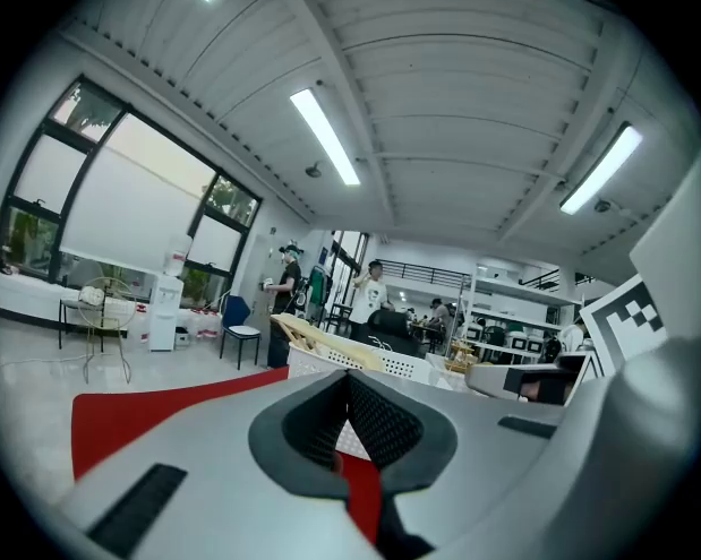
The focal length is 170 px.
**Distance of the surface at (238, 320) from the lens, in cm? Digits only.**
206.5

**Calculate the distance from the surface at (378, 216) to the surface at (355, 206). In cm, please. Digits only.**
51.5

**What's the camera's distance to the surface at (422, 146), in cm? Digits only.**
155.0

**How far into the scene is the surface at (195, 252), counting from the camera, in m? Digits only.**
2.066

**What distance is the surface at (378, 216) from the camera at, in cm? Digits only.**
329.3

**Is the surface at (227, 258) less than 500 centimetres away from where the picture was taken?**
Yes.

